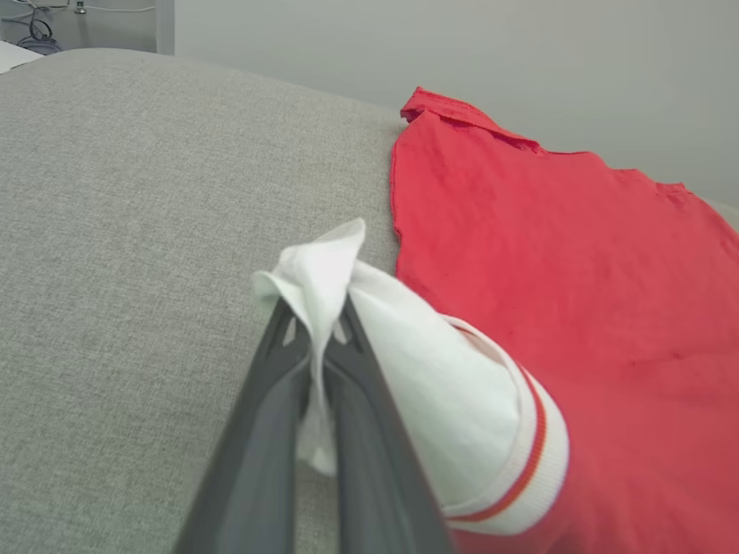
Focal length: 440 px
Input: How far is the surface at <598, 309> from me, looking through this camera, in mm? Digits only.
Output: 285
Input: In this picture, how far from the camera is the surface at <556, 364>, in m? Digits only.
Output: 0.244
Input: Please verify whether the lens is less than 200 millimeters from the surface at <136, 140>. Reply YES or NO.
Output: NO
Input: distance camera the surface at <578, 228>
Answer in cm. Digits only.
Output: 34.6
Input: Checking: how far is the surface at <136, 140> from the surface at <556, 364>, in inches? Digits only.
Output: 11.7
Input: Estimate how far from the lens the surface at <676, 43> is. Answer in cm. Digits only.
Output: 59.5
